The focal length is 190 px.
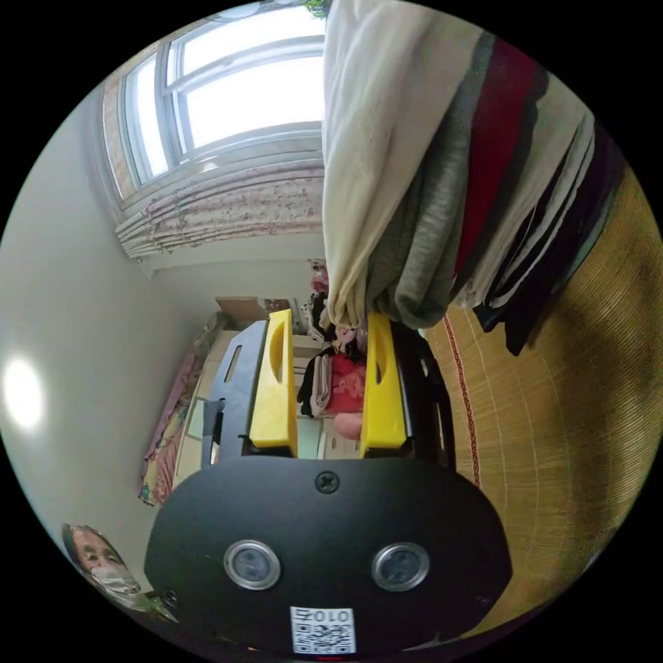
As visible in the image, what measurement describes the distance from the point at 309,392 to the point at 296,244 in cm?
127.8

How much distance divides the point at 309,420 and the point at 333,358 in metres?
0.675

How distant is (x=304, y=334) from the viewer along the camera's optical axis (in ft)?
8.068

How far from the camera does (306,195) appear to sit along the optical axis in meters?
1.056

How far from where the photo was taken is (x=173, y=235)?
119.2cm

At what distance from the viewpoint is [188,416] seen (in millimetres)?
1742

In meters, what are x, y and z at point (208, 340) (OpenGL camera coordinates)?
(-1.532, -0.035, -2.104)

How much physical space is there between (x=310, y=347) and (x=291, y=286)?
741 millimetres

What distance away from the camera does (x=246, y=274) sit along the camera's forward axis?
1.828 metres

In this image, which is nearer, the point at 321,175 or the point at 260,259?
the point at 321,175

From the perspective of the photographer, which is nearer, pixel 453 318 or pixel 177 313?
pixel 453 318

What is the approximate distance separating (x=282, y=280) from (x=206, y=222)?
0.947 meters

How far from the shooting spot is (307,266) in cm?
176.5

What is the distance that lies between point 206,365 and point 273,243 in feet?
5.402

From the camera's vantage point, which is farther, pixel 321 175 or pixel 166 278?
pixel 166 278

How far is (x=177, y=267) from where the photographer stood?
1.626 meters

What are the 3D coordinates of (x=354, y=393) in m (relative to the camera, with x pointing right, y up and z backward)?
(0.192, -0.468, -1.591)

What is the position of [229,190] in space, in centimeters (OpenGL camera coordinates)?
(-74.0, 106.1, -103.7)

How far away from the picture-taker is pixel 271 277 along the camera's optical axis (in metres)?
1.878

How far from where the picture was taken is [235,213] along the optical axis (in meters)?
1.126

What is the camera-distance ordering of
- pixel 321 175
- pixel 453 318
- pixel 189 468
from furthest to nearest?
1. pixel 189 468
2. pixel 321 175
3. pixel 453 318

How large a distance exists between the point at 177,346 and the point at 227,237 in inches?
70.94

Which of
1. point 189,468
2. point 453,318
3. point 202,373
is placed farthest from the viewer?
point 202,373
